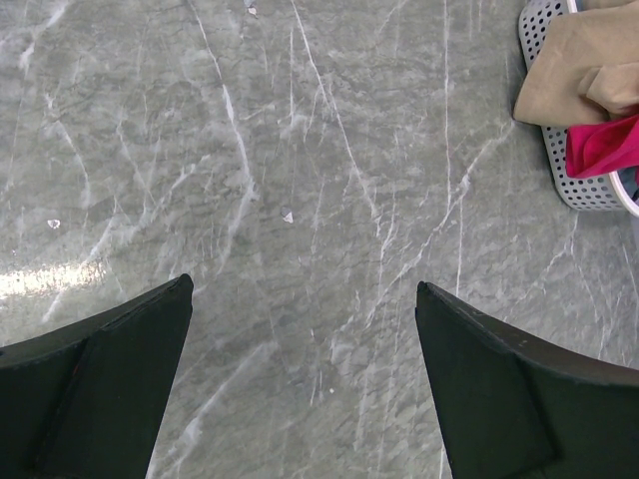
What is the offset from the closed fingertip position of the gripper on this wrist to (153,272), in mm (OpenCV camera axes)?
(-118, 6, 145)

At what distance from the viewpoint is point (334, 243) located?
1.211 feet

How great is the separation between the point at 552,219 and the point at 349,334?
357mm

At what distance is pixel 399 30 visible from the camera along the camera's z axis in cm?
44.2

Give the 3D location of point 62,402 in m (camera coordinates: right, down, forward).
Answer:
(-0.050, 0.031, 0.075)

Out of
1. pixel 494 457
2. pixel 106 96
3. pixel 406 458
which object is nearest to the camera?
pixel 494 457

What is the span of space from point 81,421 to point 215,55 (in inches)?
12.85

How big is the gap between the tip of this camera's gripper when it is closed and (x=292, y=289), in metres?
0.20

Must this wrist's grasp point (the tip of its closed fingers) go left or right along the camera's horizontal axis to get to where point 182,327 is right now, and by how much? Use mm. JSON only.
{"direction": "left", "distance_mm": 43}

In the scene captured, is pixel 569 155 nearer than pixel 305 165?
No

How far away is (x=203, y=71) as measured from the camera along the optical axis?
33.0cm

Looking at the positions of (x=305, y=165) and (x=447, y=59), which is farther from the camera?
(x=447, y=59)

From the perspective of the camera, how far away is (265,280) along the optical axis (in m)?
0.33

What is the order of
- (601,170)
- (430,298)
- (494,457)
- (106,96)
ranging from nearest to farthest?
(494,457) → (430,298) → (106,96) → (601,170)

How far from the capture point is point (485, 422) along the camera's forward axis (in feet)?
0.28

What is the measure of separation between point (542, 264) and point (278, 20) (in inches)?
17.12

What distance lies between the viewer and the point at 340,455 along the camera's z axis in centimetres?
34.6

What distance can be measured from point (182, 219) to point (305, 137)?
0.14 meters

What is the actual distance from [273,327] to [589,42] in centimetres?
45.2

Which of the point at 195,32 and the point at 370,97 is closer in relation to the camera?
the point at 195,32

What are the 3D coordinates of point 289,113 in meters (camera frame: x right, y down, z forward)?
(-0.027, -0.120, 0.363)

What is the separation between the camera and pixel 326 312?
14.03 inches

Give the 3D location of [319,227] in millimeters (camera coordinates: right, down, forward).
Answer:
(2, -14, 364)

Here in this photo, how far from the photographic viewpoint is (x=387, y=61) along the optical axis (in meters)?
0.43

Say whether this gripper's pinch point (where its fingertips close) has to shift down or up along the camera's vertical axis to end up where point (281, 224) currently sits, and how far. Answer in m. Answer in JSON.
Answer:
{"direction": "up", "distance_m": 0.034}

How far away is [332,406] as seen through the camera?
13.70 inches

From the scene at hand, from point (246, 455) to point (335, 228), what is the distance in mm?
208
